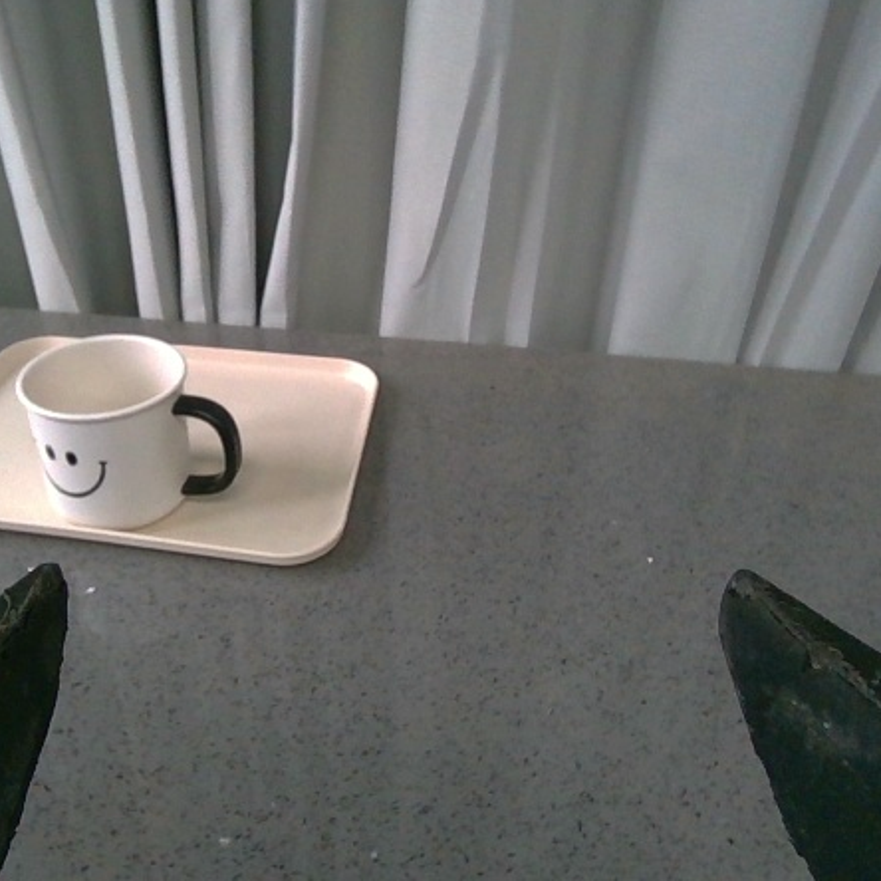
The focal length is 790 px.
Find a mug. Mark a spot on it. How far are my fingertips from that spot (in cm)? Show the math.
Where the fingertips would meet: at (392, 591), depth ≈ 10.0 cm
Mug: at (98, 425), depth ≈ 42.1 cm
Forward = object depth − fingertip depth = 42.1 − 10.0 = 32.1 cm
Right of the fingertips ≈ -13.1 cm
Down from the fingertips ≈ -1.6 cm
Total distance = √(forward² + right² + down²) = √(32.1² + (-13.1)² + (-1.6)²) = 34.7 cm
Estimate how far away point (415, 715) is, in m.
0.364
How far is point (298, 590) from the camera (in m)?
0.432
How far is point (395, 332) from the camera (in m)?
0.682
